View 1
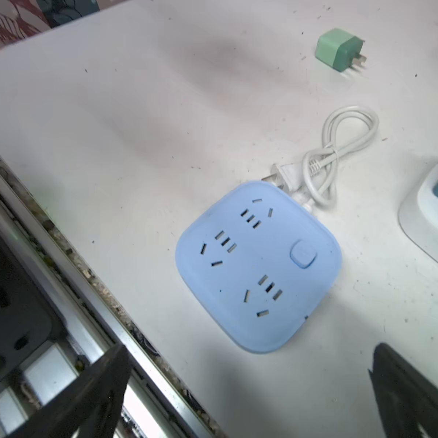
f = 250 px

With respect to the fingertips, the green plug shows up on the right side of the frame.
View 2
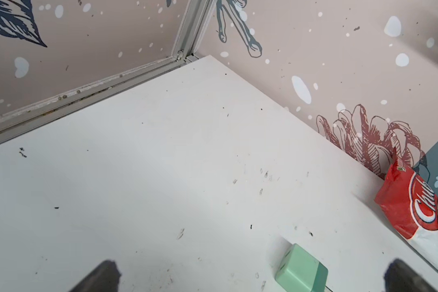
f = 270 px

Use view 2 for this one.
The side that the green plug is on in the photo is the right.
